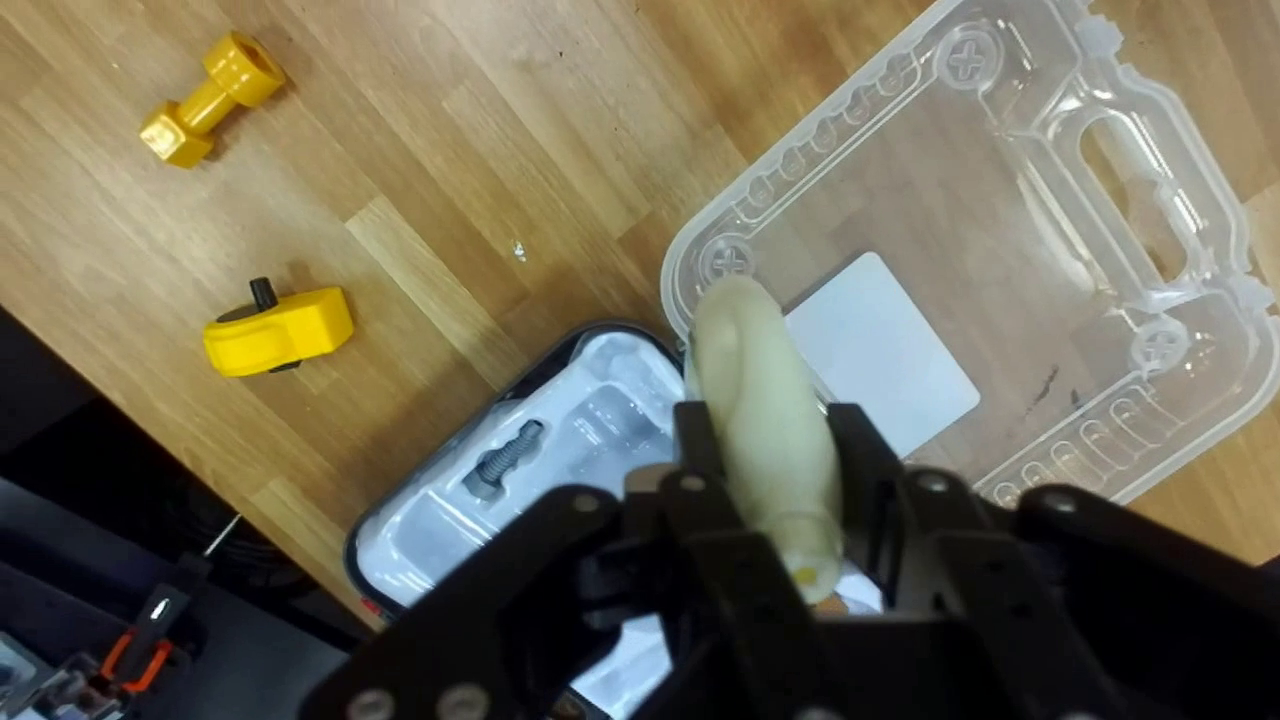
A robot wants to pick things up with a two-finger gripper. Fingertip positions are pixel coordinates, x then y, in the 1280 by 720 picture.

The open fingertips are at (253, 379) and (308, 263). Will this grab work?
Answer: Yes

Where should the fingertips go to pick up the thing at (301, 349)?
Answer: [[289, 382], [290, 260]]

